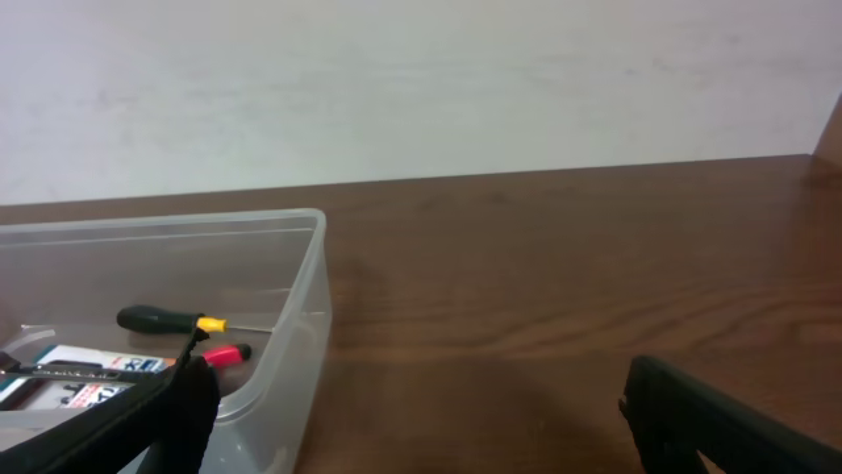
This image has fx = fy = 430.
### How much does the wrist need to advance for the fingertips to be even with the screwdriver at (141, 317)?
About 0.224m

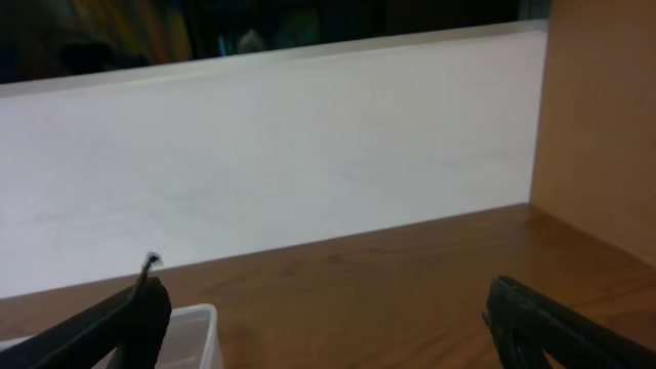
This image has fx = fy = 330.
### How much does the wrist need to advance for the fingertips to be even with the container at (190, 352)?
About 0.198m

